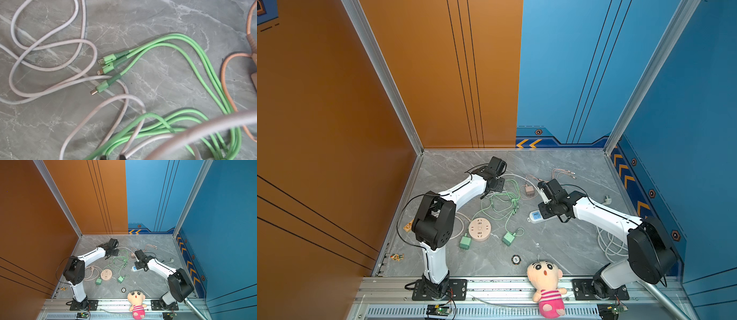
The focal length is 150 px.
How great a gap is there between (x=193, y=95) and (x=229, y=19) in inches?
3.81

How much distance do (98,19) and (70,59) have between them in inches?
2.27

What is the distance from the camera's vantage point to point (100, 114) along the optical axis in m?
0.178

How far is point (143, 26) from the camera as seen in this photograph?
0.623 ft

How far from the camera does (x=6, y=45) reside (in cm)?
18.2

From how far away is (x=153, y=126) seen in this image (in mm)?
177

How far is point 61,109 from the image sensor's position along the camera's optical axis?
0.177 meters

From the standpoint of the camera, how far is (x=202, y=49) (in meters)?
0.185

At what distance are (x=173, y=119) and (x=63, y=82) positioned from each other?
133mm

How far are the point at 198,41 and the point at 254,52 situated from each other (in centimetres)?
5.4

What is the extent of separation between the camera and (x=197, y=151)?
17.5cm

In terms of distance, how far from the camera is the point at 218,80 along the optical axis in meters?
0.183

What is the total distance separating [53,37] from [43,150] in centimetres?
12.9

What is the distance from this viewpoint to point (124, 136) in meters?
0.175

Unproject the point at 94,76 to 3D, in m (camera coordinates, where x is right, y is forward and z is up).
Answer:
(-0.041, 0.179, 0.004)

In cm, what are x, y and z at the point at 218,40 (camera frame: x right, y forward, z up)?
(10.4, 19.1, 4.4)

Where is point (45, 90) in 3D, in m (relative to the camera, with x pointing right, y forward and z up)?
(-0.098, 0.171, -0.012)

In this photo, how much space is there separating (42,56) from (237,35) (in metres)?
0.235
